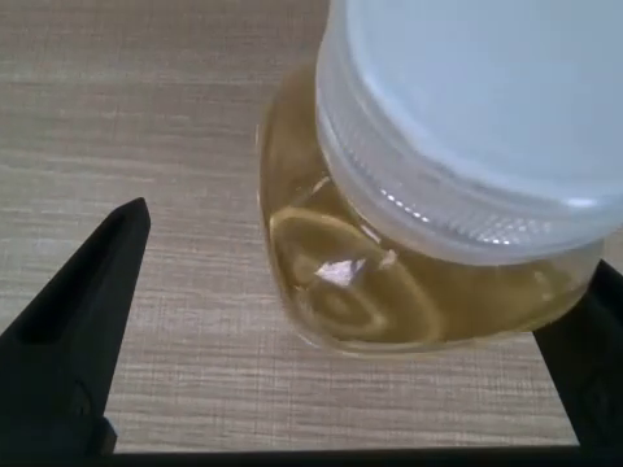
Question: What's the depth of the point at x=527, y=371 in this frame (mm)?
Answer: The distance from the camera to the point at x=527, y=371 is 218 mm.

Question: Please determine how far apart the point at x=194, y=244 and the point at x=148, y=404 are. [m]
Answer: From the point at x=194, y=244 to the point at x=148, y=404 it is 0.081 m.

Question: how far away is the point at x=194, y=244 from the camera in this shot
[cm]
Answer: The z-distance from the camera to the point at x=194, y=244 is 22.1 cm.

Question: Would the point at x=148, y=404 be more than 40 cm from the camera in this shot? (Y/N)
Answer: N

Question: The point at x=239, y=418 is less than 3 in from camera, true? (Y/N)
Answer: N

